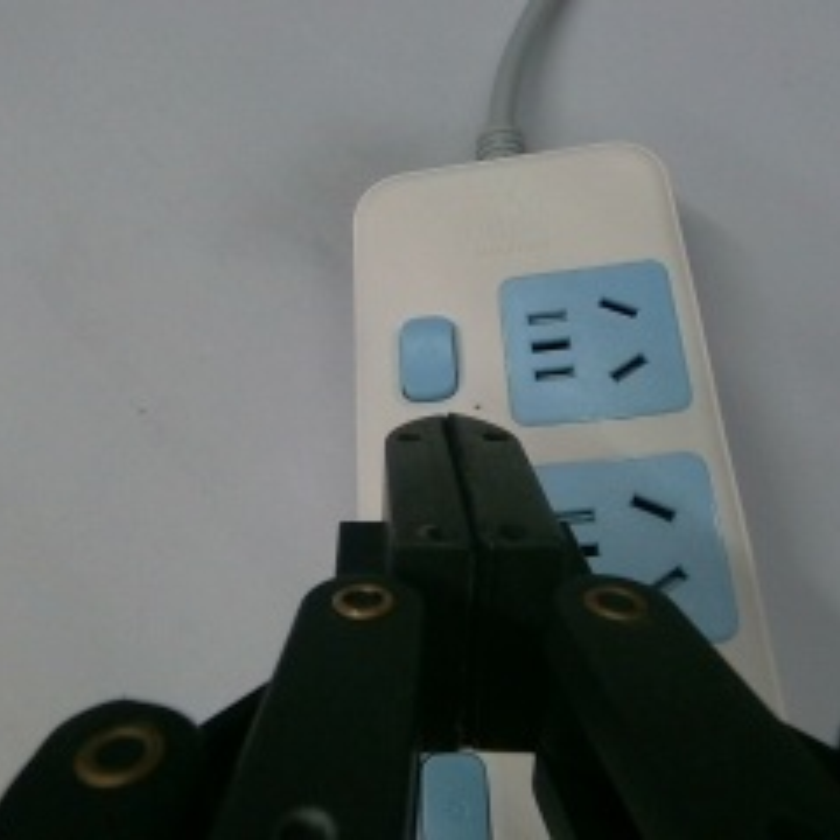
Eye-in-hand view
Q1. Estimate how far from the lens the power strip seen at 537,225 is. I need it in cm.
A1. Around 16.4 cm

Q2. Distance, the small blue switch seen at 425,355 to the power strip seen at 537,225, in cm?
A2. Around 3.9 cm

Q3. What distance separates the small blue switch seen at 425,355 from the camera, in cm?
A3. Around 15.7 cm

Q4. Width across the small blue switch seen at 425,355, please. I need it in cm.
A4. Around 1.1 cm

